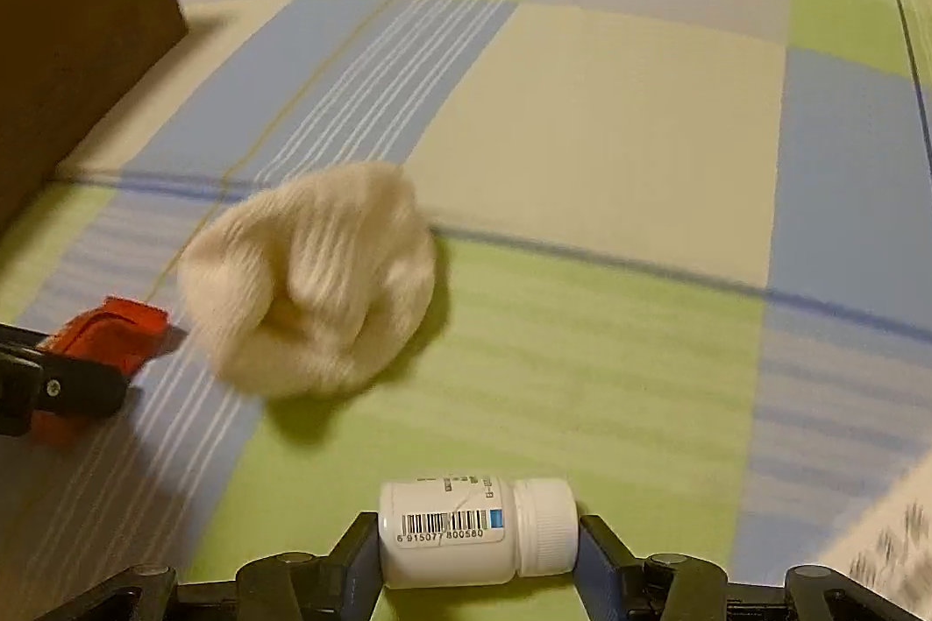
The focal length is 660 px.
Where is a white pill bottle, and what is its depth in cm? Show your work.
Pixel: (454, 528)
Edges: (379, 533), (577, 526)
Size in the image = √((577 - 379)² + (533 - 526)²) = 198 px
Physical size ≈ 4.1 cm
Distance from the camera = focal length × physical size / size in the image = 660 × 4.1 / 198 = 13.7 cm
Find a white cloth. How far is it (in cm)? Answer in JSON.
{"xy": [308, 284], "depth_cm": 17.7}
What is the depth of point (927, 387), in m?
0.186
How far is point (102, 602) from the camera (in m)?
0.077
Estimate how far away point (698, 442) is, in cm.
18.6
